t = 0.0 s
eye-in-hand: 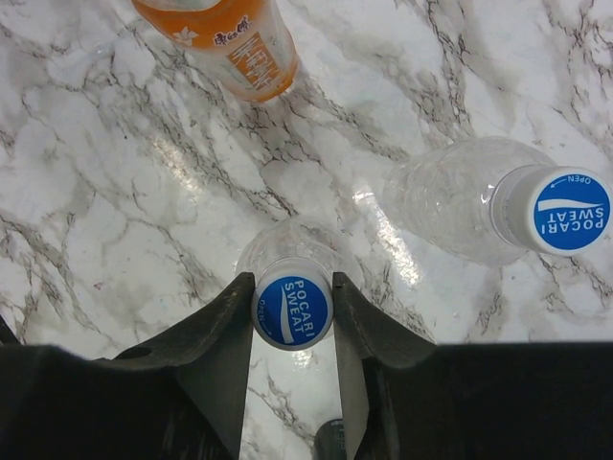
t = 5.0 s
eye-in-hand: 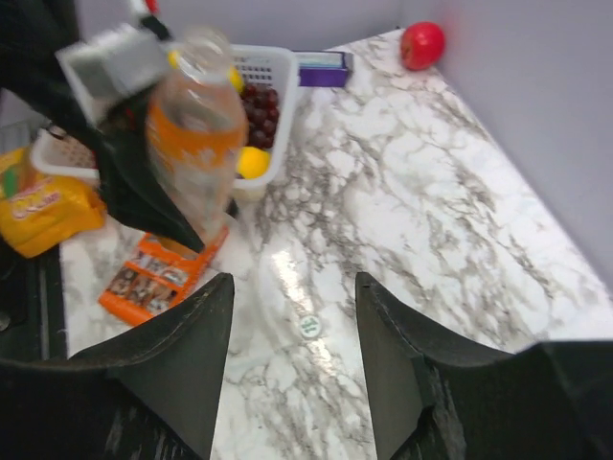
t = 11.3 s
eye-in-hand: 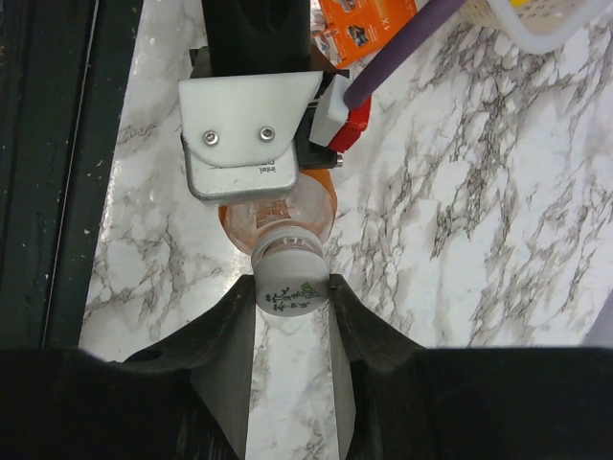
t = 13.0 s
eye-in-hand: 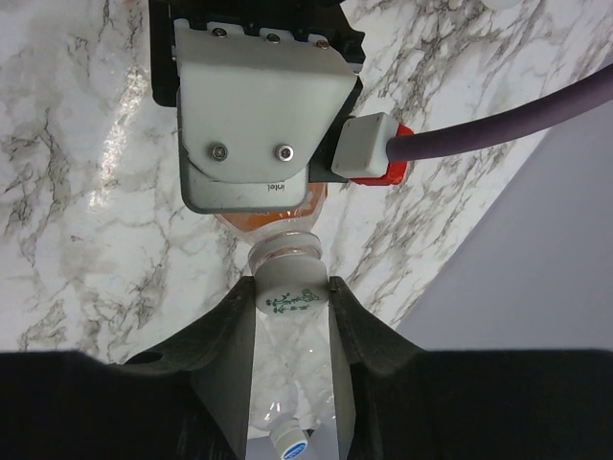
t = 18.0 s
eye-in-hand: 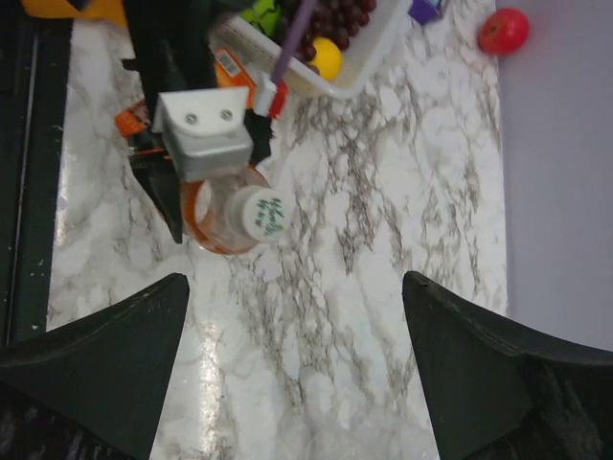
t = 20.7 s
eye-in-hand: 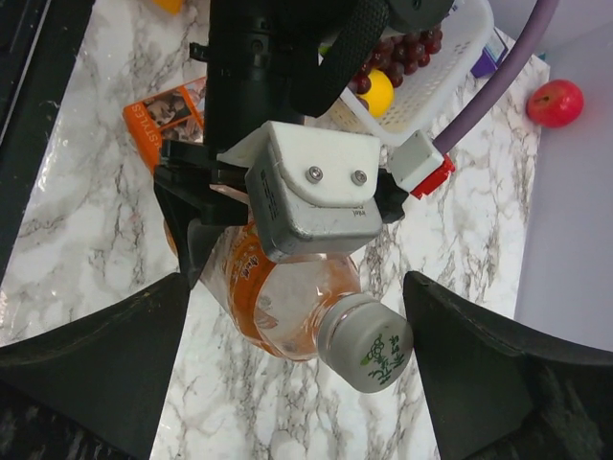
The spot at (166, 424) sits 40 centimetres from the camera.
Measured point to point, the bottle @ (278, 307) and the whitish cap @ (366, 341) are 5 centimetres apart.
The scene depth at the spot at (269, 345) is 17 centimetres.
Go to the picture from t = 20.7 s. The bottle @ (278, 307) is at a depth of 17 centimetres.
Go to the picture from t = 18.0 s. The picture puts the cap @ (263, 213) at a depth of 20 centimetres.
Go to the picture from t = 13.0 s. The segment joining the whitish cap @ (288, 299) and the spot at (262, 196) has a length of 4 centimetres.
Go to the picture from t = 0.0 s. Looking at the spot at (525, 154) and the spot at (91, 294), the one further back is the spot at (91, 294).
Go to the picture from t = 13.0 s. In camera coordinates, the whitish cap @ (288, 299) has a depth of 14 centimetres.
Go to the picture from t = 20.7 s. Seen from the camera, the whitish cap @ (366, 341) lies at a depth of 12 centimetres.
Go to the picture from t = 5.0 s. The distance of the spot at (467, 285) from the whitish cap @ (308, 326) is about 23 centimetres.
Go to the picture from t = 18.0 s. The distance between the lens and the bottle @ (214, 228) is 23 centimetres.
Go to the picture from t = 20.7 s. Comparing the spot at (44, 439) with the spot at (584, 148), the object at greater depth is the spot at (584, 148).
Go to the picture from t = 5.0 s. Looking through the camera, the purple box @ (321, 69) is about 66 centimetres away.
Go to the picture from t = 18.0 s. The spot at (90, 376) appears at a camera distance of 8 centimetres.
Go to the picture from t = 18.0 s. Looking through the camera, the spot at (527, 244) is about 66 centimetres away.
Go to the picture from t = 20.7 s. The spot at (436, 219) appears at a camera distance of 57 centimetres.
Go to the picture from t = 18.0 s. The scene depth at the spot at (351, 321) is 56 centimetres.
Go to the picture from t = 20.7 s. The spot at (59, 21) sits 37 centimetres from the camera.
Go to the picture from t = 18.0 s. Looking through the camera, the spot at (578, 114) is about 58 centimetres away.
